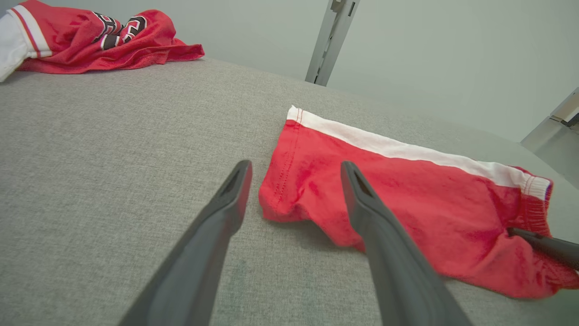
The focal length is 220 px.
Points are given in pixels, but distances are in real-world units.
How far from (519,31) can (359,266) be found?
94.2 centimetres

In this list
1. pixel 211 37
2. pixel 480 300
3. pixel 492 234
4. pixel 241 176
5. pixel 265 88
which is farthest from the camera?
pixel 211 37

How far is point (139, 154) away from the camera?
0.621ft

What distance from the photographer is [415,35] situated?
2.116ft

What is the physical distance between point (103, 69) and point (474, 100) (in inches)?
41.89

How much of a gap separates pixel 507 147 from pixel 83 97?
0.736 m

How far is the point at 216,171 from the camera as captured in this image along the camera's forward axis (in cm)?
19.7

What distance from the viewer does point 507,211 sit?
23.6 cm

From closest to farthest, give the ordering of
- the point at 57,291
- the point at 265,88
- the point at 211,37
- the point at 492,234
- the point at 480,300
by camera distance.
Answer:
the point at 57,291
the point at 480,300
the point at 492,234
the point at 265,88
the point at 211,37

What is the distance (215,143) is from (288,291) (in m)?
0.147

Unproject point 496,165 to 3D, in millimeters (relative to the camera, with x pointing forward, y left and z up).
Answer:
(251, -242, -10)

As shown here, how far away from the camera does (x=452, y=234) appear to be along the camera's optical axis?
0.200 m

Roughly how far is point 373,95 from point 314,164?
650 mm

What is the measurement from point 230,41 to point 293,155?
56.5 cm

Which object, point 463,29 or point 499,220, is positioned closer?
point 499,220

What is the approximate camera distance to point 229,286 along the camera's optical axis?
0.141m

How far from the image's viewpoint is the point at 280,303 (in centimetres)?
14.2

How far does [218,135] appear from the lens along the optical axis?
0.230m

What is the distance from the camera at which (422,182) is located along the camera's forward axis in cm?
22.3

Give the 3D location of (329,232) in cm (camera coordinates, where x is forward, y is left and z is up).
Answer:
(16.5, -3.0, -5.6)

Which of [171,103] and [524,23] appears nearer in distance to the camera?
[171,103]

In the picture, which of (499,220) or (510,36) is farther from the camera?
(510,36)

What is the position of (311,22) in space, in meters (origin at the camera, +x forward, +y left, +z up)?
(0.610, -0.062, 0.375)
